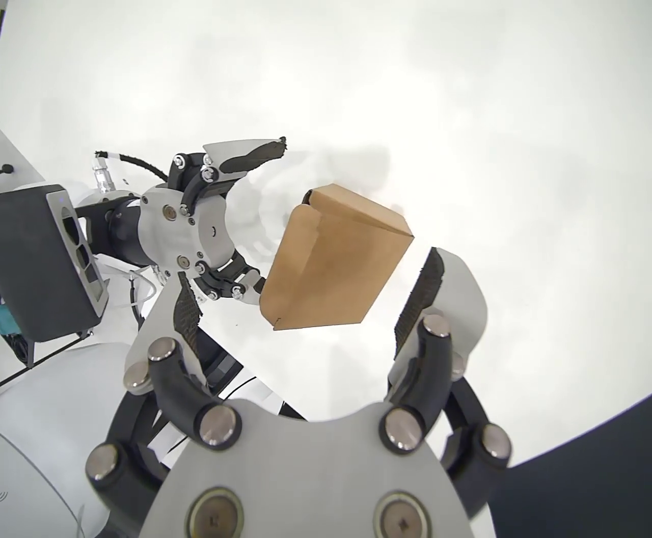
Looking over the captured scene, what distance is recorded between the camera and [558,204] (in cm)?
20.0

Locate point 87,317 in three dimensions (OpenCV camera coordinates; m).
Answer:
(-0.109, 0.027, 0.111)

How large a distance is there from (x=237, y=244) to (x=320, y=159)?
0.14m

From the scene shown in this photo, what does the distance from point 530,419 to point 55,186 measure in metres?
0.48

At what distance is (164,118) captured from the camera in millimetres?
275

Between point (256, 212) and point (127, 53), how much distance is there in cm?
24.3

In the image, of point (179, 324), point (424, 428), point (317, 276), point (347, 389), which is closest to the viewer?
point (424, 428)

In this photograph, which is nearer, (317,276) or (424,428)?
(424,428)

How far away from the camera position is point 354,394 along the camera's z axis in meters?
0.33

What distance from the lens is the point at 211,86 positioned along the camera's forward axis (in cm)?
25.0

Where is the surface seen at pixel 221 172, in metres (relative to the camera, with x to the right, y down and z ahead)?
(-0.061, -0.056, 0.154)

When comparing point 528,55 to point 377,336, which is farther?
point 377,336

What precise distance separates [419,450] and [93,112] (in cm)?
46.4

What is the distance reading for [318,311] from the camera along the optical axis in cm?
16.4

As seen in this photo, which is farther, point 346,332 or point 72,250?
point 346,332

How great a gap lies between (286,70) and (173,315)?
0.811 ft

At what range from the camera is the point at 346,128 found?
0.754ft

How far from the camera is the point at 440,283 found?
0.297 feet

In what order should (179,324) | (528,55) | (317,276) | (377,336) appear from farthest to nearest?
(377,336)
(528,55)
(317,276)
(179,324)

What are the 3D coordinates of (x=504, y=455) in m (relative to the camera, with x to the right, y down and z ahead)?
(0.052, 0.054, 0.061)

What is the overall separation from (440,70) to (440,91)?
0.02m

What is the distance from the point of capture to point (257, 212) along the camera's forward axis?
0.926ft

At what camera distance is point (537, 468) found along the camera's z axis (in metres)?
0.28
